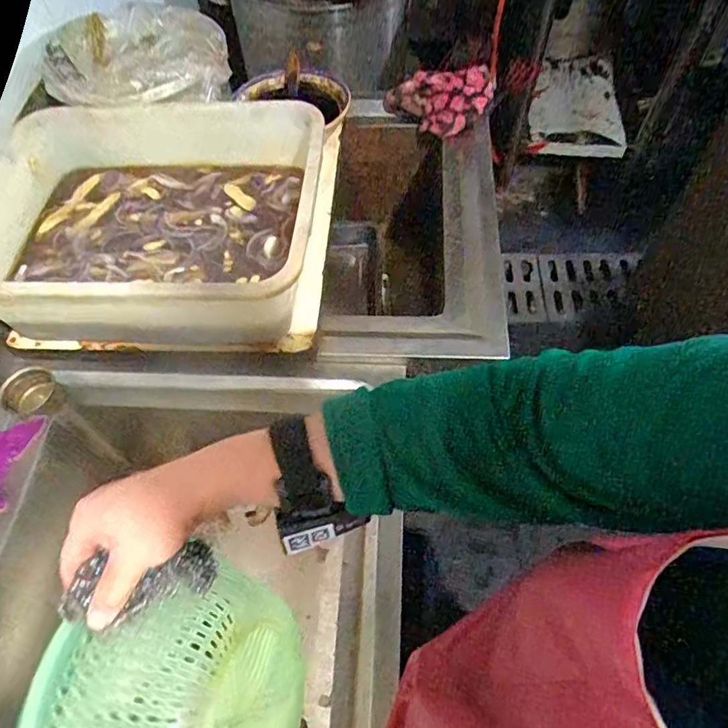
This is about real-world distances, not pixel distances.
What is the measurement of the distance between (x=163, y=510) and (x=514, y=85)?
2064mm

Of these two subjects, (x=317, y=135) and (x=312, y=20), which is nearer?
(x=317, y=135)

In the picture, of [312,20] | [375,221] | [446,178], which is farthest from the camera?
[312,20]

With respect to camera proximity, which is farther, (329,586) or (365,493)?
(329,586)

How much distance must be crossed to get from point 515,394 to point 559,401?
2.6 centimetres

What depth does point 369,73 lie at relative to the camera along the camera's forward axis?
56.37 inches

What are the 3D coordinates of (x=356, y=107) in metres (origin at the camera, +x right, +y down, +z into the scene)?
(-0.015, -0.491, 1.049)

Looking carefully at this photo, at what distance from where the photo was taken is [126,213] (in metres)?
0.77

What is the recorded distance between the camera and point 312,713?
704 millimetres

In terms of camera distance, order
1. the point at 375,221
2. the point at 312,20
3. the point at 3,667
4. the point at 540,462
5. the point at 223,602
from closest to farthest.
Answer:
the point at 540,462 < the point at 223,602 < the point at 3,667 < the point at 375,221 < the point at 312,20

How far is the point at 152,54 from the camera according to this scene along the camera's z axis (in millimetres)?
780

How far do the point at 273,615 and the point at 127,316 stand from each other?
0.41m

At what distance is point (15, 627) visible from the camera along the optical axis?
653 mm

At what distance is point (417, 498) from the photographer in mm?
348

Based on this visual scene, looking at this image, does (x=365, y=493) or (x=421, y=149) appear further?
(x=421, y=149)

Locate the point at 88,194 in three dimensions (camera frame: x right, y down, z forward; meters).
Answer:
(-0.408, -0.250, 0.789)

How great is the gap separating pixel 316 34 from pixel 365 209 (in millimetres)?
636

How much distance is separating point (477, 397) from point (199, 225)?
56.3 centimetres

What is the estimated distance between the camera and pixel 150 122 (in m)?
0.80

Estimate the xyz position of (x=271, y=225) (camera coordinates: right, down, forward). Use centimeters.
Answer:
(-12.9, -19.1, 74.7)

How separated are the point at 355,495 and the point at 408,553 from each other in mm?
186

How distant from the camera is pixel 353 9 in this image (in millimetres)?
1334

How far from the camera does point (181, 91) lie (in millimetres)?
800
